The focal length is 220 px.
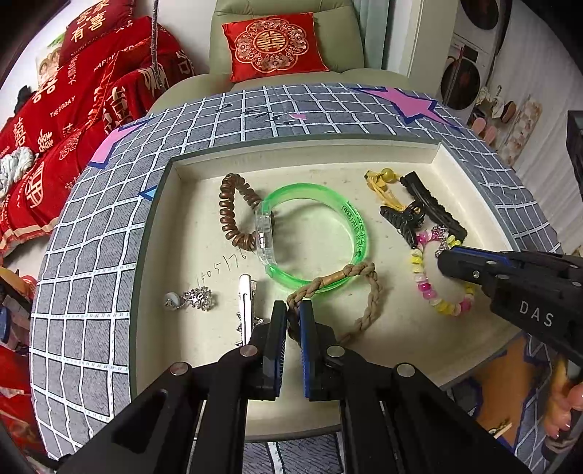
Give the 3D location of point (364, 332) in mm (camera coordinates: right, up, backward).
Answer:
(43, -51, -127)

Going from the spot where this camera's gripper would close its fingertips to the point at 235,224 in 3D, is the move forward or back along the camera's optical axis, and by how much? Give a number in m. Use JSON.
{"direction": "forward", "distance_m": 0.038}

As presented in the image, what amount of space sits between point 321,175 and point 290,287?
0.12 meters

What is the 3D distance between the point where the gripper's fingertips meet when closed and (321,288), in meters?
0.02

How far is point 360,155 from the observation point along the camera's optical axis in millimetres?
204

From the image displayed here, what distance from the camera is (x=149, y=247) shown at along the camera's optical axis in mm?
131

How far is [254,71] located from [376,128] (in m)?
0.74

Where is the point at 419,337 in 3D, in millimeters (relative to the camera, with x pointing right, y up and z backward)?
(82, -57, -123)

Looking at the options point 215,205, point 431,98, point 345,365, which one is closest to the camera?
point 345,365

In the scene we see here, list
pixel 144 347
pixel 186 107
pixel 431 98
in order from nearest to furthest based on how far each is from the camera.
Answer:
1. pixel 144 347
2. pixel 186 107
3. pixel 431 98

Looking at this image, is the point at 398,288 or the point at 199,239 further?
the point at 199,239

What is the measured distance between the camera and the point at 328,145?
0.630 ft

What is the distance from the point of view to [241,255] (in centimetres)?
15.4

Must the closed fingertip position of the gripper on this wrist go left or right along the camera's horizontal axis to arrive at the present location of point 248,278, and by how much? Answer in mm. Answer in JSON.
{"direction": "left", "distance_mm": 28}

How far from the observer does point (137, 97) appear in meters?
0.51

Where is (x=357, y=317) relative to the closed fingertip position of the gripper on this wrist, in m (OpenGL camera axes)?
(0.039, -0.007, -0.001)

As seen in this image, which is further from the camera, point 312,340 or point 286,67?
point 286,67

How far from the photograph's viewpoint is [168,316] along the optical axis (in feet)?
0.42

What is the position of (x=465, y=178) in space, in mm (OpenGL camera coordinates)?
(176, 73, -173)

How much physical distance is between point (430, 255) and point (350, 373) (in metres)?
0.13

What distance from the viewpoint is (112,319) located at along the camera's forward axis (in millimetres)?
128

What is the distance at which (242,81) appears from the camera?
0.70 m

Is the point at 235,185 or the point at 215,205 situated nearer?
the point at 235,185

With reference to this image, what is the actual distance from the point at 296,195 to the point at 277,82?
75.0 cm

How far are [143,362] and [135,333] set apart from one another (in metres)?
0.02

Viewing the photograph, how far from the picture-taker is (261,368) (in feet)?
0.24

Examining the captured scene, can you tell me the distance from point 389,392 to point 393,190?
177mm
